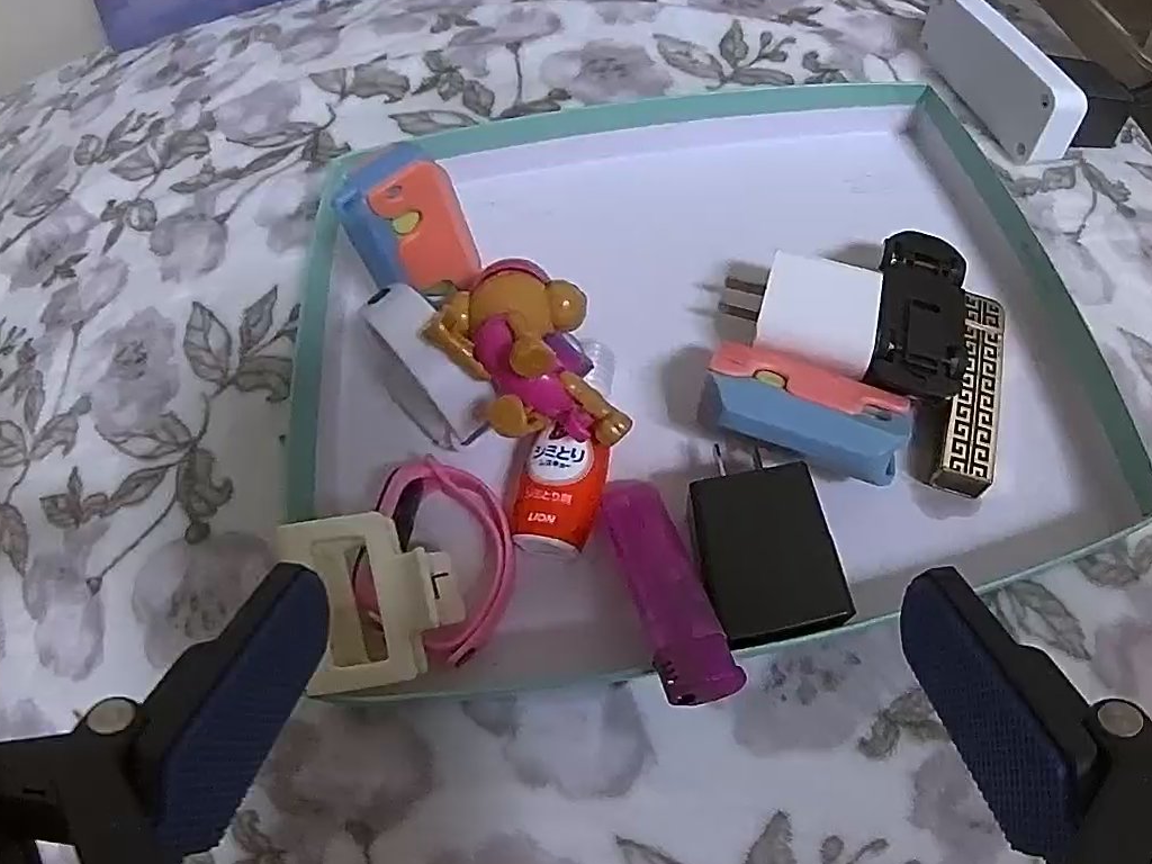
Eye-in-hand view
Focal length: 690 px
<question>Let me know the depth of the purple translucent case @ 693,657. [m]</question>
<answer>0.163 metres.</answer>
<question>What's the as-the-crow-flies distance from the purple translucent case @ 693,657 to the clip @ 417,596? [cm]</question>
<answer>7.9 centimetres.</answer>
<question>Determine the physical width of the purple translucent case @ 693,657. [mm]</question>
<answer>19 millimetres.</answer>
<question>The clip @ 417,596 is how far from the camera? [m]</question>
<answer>0.185 metres.</answer>
